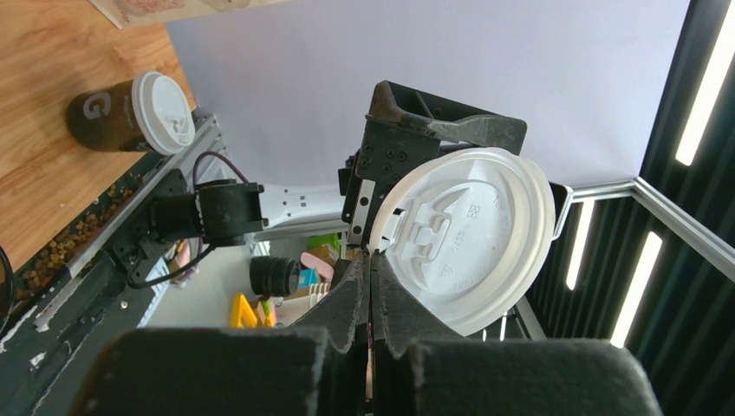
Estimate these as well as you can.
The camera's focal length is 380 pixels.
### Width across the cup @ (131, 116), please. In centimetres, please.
Around 7.0 centimetres across.

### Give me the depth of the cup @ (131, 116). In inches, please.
That's 14.7 inches.

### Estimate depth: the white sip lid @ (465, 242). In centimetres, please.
Close to 17.2 centimetres.

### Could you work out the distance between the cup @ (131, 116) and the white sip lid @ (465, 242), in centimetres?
About 36.8 centimetres.

